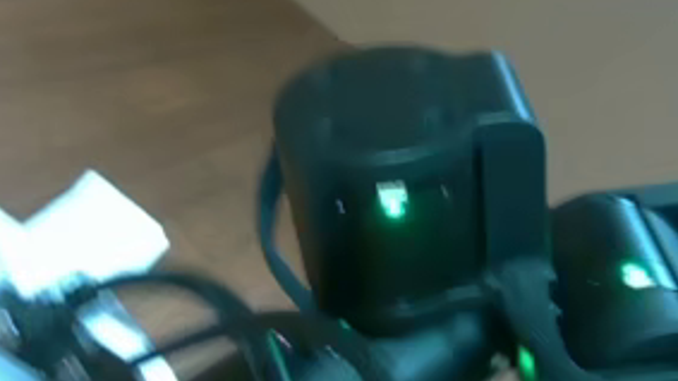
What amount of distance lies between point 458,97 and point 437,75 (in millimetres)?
12

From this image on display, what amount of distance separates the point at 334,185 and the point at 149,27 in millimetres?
688

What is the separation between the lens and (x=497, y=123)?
0.188 meters

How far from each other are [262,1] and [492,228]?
84.4cm

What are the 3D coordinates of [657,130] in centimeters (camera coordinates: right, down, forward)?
(38.1, -7.1, 89.4)

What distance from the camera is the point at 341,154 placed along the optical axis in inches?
7.30

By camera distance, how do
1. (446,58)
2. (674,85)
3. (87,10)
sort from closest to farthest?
1. (446,58)
2. (87,10)
3. (674,85)

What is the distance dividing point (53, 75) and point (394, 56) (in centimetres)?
55.1

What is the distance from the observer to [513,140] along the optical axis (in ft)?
0.626

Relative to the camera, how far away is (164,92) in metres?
0.761

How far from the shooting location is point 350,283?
20.8cm

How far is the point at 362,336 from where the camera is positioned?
0.729ft

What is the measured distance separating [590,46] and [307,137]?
0.785m

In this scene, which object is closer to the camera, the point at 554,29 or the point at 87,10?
the point at 87,10

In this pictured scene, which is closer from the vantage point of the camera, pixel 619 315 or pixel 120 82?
pixel 619 315

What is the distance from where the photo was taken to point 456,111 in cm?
19.4

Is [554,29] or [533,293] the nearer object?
[533,293]

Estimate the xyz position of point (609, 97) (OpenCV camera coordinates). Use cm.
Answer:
(32.7, -11.2, 90.7)

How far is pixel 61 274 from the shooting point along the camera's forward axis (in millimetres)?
192

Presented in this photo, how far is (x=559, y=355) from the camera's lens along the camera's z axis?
221 millimetres

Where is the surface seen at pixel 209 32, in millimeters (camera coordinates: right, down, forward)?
(-142, -177, 880)

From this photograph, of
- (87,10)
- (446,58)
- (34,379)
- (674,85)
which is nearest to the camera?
(34,379)

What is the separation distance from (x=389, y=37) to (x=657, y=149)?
368 millimetres
